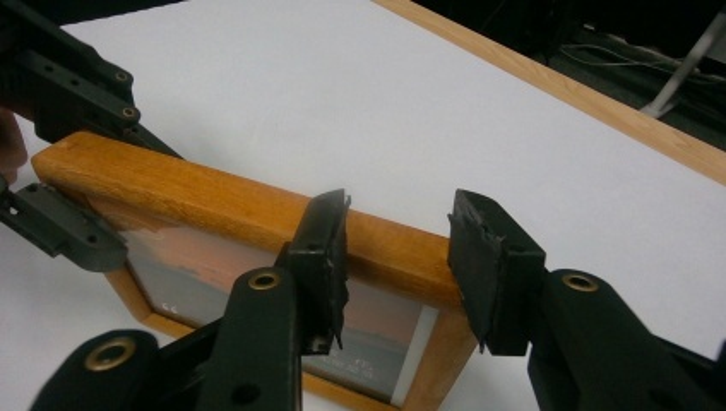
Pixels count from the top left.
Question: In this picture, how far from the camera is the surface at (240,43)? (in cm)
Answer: It's about 44.6 centimeters away.

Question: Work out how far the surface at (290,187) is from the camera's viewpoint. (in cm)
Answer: 29.2 centimeters.

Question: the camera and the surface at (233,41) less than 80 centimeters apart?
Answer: yep

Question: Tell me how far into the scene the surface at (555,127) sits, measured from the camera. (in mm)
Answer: The surface at (555,127) sits about 357 millimeters away.

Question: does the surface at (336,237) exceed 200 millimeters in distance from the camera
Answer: nope

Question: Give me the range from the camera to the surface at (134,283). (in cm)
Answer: I'd estimate 18.8 centimeters.

